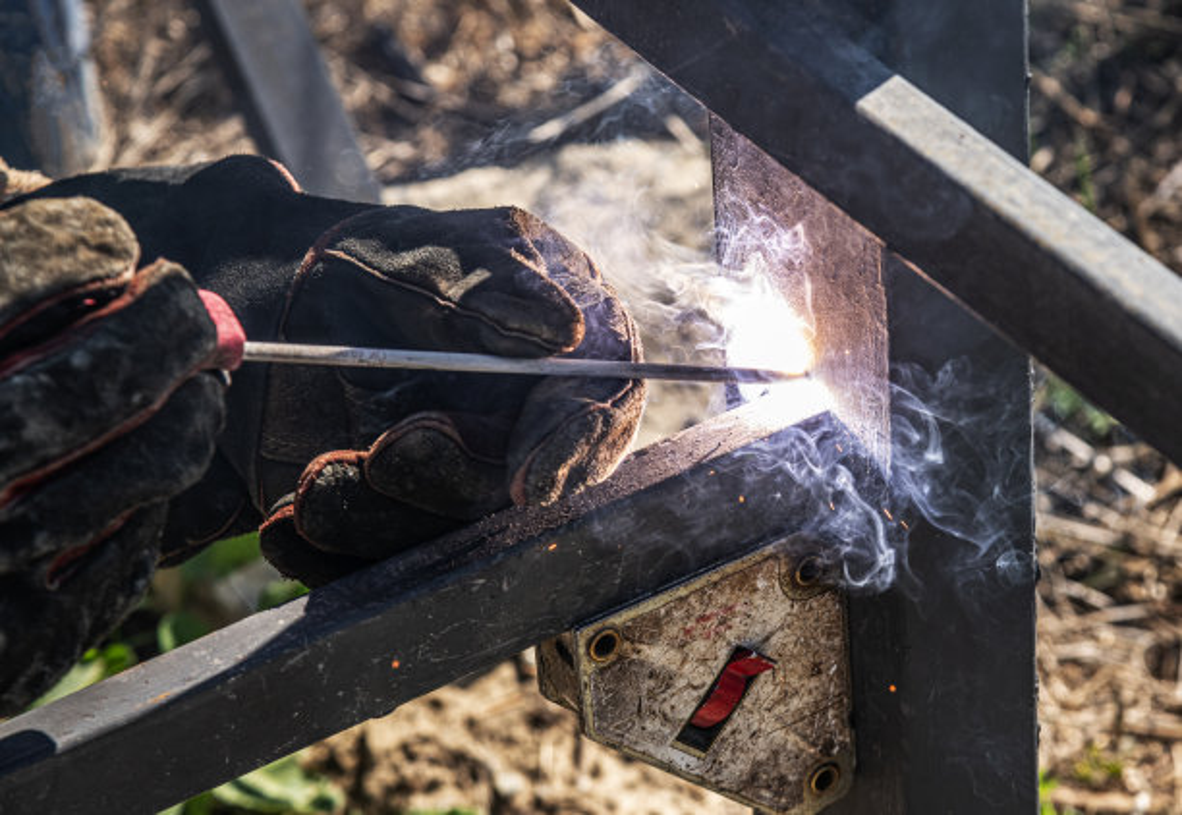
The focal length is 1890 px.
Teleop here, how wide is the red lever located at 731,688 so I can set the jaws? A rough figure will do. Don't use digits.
One centimetre.

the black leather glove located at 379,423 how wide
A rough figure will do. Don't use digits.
Thirteen centimetres.

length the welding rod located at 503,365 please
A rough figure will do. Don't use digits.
Eighteen centimetres.

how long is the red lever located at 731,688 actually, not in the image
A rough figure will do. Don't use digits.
Three centimetres.

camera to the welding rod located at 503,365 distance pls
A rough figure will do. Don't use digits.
Sixty-two centimetres.

